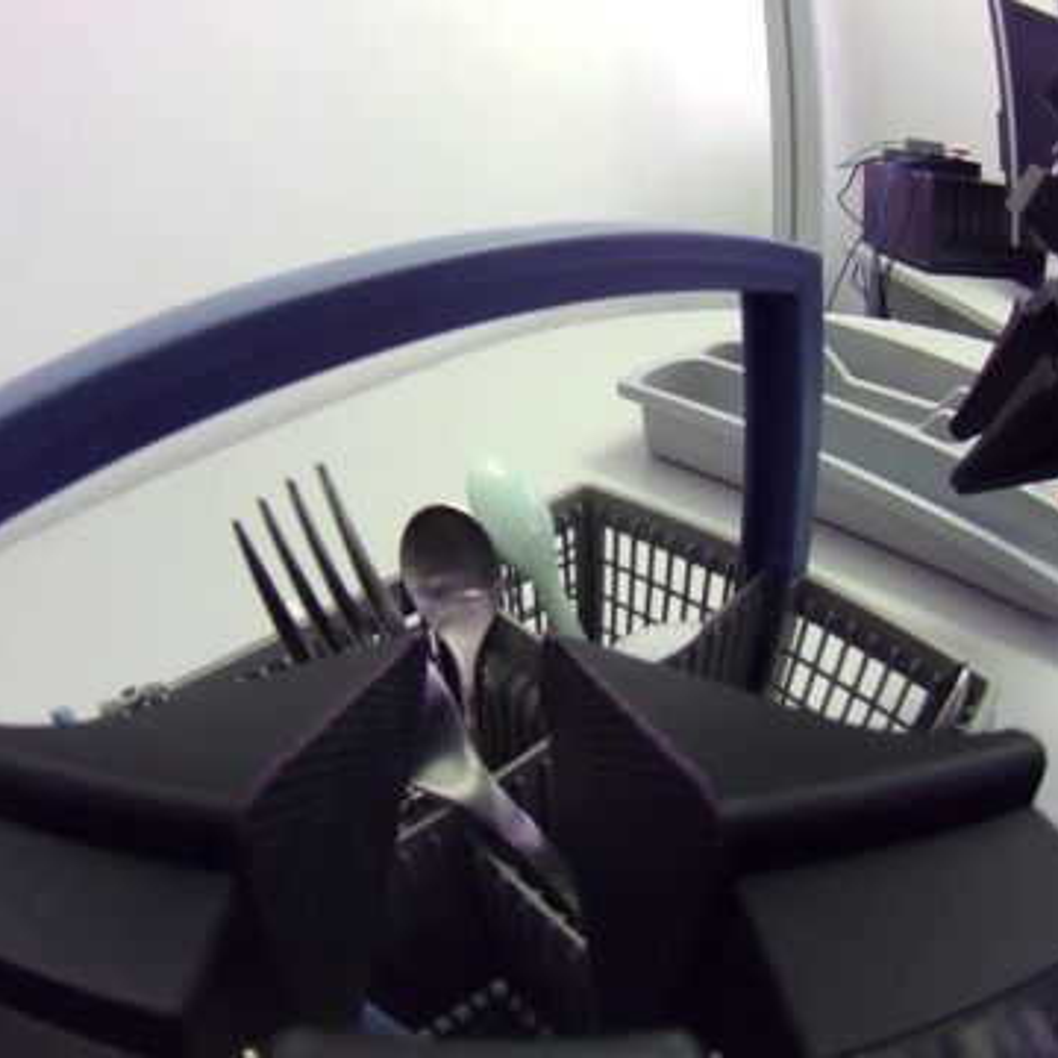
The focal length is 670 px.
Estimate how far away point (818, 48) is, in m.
0.653
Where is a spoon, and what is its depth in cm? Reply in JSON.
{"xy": [448, 559], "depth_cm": 18.1}
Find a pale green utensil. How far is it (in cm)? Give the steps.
Position in the image: (524, 515)
Edge pixels: (482, 465), (572, 606)
Size in pixels = √((572 - 482)² + (606 - 465)²) = 167 px
Physical size ≈ 5.3 cm
Distance = focal length · physical size / size in pixels = 670 · 5.3 / 167 = 21.3 cm
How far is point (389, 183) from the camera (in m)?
0.638
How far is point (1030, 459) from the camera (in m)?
0.203
